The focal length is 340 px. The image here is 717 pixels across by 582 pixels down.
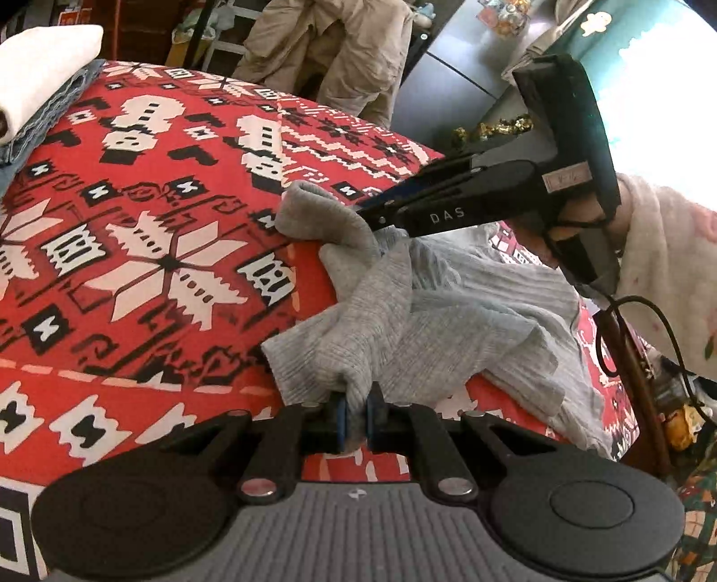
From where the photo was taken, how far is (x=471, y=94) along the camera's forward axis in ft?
4.453

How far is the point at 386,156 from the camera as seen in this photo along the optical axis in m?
0.408

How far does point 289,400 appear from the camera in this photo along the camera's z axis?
15.1 centimetres

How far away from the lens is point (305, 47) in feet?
2.623

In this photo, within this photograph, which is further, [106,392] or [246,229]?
[246,229]

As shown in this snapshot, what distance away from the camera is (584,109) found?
11.9 cm

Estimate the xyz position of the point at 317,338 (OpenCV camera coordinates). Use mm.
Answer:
(-21, 14, 171)

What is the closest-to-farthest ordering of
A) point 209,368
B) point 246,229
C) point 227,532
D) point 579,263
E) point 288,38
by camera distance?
point 227,532 → point 209,368 → point 579,263 → point 246,229 → point 288,38

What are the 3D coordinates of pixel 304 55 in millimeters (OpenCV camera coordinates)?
(-175, -830, 828)

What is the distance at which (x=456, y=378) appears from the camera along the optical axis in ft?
0.608

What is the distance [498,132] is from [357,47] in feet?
2.858

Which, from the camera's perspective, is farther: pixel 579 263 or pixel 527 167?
pixel 579 263

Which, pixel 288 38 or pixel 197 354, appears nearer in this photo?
pixel 197 354

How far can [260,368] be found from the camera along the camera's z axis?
16.3cm

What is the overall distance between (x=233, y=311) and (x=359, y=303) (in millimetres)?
71

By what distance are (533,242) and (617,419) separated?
36.2 cm

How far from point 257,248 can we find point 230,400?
10.4 cm

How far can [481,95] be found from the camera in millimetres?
1363

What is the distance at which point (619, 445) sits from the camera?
313 millimetres

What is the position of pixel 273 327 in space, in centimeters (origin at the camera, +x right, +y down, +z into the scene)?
(-4.7, 0.9, 18.1)

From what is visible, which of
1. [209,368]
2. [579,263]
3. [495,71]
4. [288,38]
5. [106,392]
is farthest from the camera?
[495,71]

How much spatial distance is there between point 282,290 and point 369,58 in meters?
0.920

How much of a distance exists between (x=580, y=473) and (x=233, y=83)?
0.495 metres
